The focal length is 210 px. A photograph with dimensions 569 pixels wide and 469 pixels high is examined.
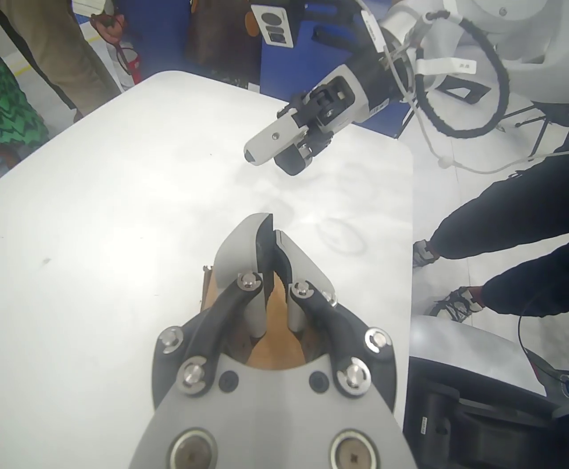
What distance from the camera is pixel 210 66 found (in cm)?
57.9

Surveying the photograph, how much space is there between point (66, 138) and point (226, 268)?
0.440 m

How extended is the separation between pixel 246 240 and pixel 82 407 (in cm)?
22.5

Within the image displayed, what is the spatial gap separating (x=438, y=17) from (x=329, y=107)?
9.3cm

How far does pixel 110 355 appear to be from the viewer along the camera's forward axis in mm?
193

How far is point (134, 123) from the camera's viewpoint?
1.213 ft

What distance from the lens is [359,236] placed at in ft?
0.970

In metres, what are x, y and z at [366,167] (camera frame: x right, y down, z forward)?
(0.159, -0.118, 0.374)

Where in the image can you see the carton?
(275, 350)

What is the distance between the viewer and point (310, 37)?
46.0 cm

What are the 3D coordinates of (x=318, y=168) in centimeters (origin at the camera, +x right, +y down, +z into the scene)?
(7.0, -11.0, 35.8)

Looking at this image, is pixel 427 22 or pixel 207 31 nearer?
pixel 427 22

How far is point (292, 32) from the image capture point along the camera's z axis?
19.0cm

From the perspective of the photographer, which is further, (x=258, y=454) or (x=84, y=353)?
(x=84, y=353)

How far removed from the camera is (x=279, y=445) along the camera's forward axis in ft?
0.149

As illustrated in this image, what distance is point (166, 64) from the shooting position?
523mm

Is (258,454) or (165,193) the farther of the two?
(165,193)

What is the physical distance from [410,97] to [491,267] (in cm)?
149.2
